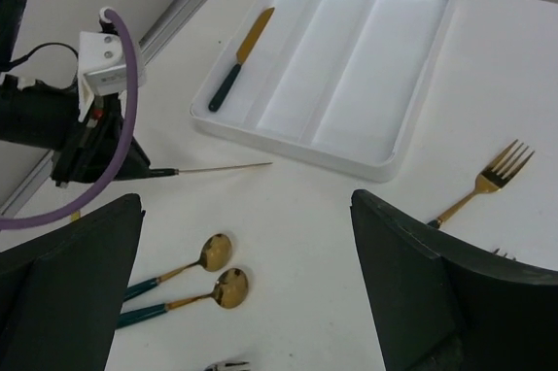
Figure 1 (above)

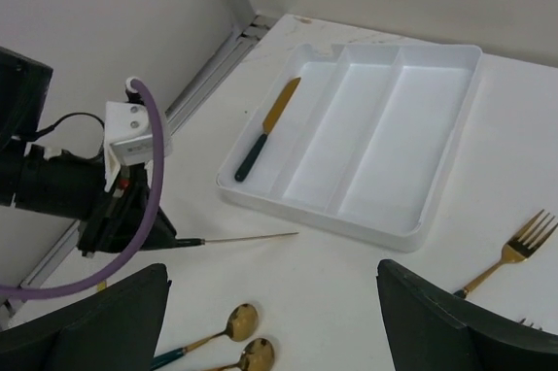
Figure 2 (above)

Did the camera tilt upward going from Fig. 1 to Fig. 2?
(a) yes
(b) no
a
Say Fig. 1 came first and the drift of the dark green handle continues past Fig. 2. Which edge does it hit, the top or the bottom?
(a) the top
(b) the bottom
b
